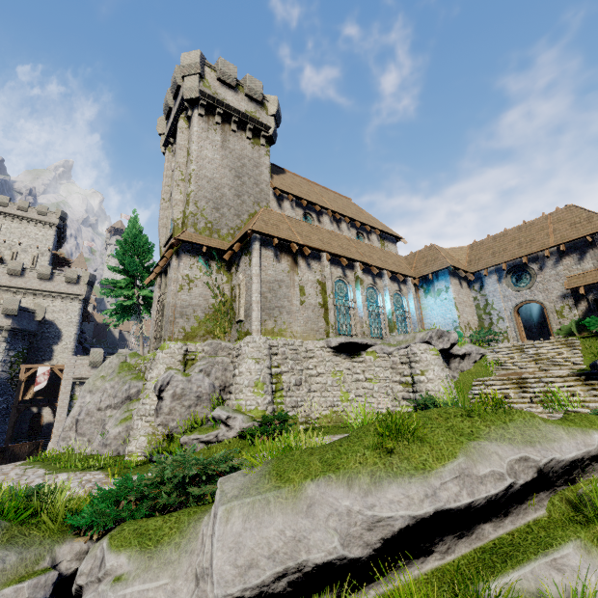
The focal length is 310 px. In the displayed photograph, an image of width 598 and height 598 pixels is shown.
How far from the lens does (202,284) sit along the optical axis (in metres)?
17.8

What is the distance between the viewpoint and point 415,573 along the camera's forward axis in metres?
4.71

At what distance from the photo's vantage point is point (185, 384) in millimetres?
13473

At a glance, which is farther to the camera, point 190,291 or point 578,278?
point 578,278

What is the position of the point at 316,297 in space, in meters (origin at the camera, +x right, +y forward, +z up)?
(1.08, 18.73, 0.11)

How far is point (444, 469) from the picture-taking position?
180 inches

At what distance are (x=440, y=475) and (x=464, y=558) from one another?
4.72 feet

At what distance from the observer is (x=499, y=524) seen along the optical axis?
16.2 ft

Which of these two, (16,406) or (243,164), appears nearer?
(243,164)

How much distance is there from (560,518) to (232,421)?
32.1ft

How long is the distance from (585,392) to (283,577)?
47.4 ft

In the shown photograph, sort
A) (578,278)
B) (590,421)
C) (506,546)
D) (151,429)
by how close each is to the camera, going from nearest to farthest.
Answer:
(506,546)
(590,421)
(151,429)
(578,278)

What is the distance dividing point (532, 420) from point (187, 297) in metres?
15.7

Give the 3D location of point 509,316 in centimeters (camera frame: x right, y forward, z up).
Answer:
(1522, 2222, -126)

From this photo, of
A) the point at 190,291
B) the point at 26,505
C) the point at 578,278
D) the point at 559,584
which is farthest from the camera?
the point at 578,278

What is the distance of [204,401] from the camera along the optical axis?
1356 centimetres

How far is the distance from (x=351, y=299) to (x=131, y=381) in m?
14.0

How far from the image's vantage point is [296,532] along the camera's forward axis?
4350mm

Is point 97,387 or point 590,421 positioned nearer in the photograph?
point 590,421

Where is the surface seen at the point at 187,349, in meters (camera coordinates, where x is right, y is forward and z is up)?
(-5.68, 15.81, -2.56)

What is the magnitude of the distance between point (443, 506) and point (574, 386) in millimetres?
13038

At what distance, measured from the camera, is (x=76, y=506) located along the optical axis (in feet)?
21.1

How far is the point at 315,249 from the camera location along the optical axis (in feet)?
62.5
